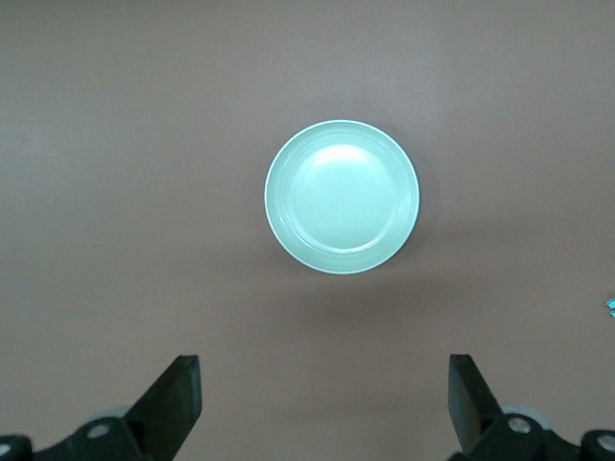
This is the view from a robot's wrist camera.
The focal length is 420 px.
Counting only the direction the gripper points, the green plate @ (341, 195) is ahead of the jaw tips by 39.2cm.
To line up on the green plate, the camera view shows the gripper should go up.
